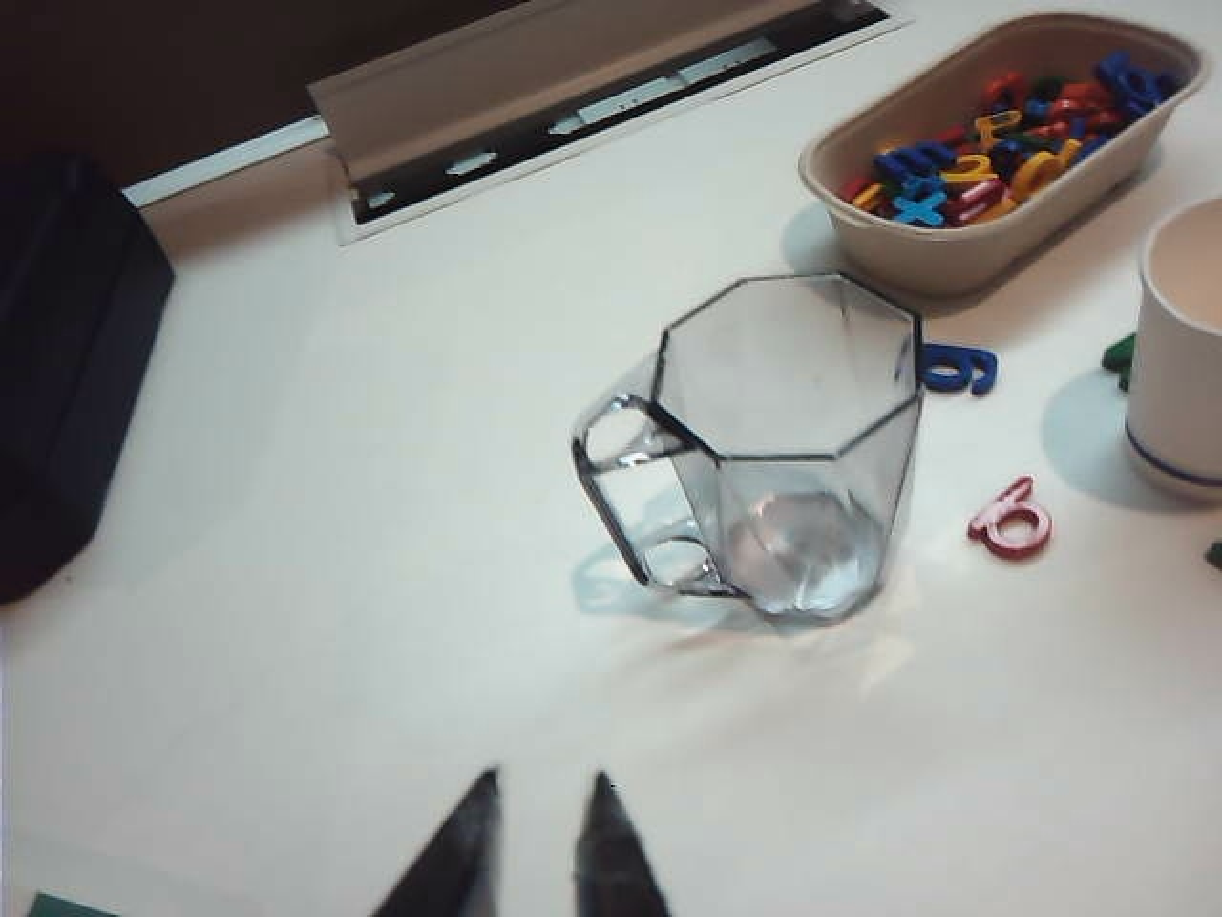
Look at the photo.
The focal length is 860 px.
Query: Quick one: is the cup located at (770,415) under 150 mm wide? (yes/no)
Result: Yes
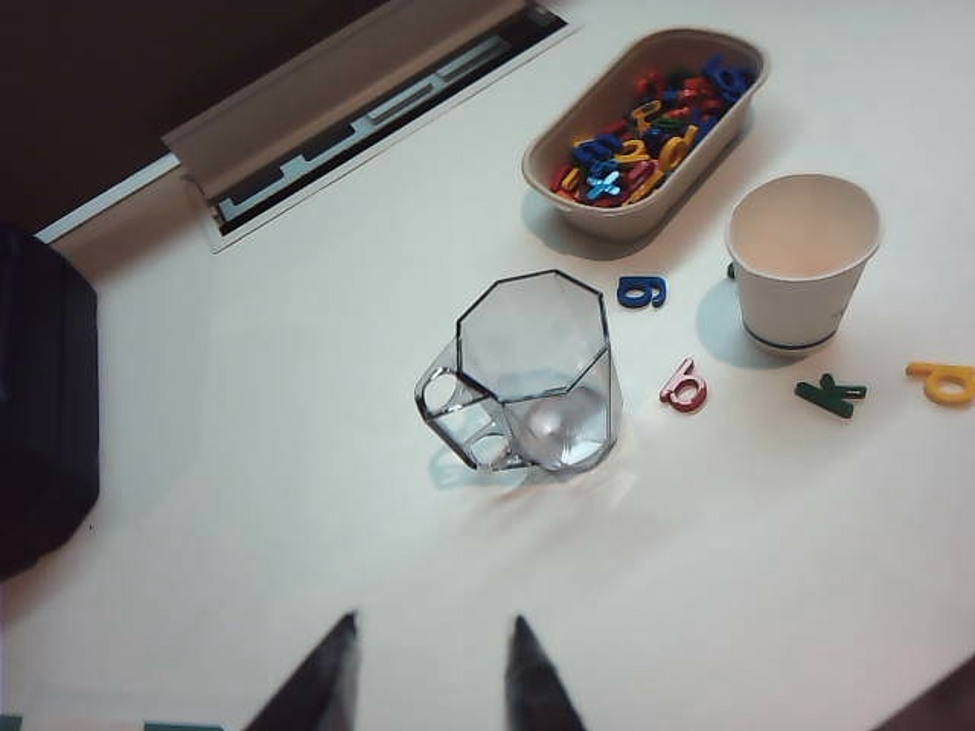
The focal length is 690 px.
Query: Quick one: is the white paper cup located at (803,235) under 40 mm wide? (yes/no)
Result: No
